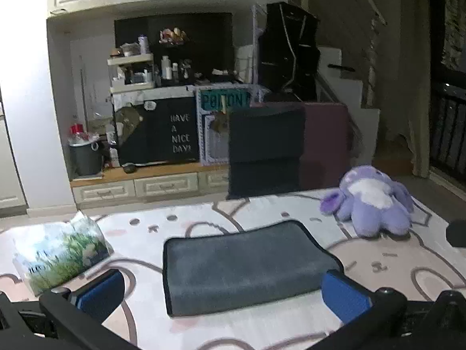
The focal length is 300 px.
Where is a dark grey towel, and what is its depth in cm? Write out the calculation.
Position in the image: (211, 274)
Edge pixels: (163, 280), (331, 254)
Apparent span = √((331 - 163)² + (280 - 254)²) = 170 px
Real span ≈ 30.3 cm
Depth = focal length × real span / apparent span = 300 × 30.3 / 170 = 53.5 cm
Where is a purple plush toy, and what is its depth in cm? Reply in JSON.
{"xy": [369, 198], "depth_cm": 62.2}
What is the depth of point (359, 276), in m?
0.50
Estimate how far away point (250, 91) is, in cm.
211.0
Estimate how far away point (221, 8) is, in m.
2.01
